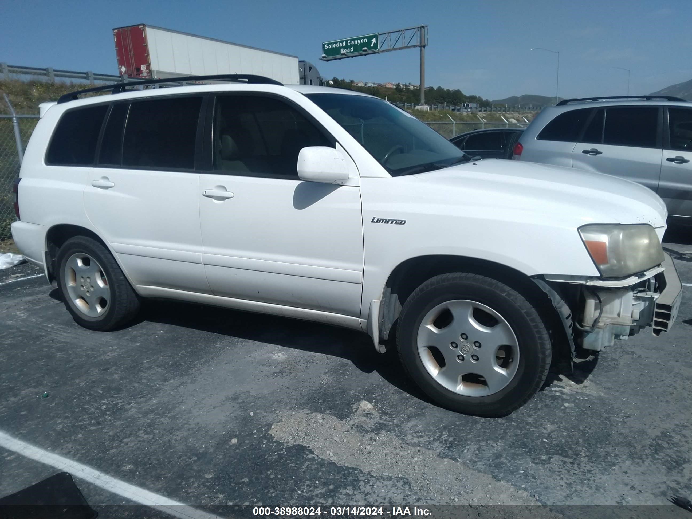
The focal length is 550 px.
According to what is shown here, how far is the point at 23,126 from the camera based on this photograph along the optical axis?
698 inches

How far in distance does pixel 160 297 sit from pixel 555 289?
294cm

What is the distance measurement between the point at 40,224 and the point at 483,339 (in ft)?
12.3

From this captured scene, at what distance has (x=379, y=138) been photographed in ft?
11.7

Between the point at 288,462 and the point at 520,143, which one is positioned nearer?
the point at 288,462

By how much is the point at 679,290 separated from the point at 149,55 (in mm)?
22204

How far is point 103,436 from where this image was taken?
3055 millimetres

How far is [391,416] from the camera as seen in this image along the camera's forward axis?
3.17m

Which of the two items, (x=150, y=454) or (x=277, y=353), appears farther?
(x=277, y=353)

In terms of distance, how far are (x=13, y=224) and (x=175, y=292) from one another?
75.1 inches

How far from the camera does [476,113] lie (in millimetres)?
38031

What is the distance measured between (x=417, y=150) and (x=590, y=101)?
4787 millimetres

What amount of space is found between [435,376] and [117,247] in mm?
2612

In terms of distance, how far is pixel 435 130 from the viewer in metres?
4.37

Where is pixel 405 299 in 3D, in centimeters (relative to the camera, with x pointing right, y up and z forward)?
(37, -25, 341)

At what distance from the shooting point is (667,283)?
3.06 metres

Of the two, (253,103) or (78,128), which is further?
(78,128)

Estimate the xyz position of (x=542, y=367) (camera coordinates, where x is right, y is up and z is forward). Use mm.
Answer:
(1030, -564, 2865)

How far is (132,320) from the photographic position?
477cm

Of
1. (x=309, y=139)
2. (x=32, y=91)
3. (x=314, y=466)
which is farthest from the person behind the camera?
(x=32, y=91)

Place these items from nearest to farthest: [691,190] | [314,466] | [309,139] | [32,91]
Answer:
[314,466] → [309,139] → [691,190] → [32,91]

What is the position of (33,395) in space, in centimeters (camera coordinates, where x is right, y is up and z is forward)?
(-203, -88, 356)

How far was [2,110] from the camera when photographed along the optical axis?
2270 cm
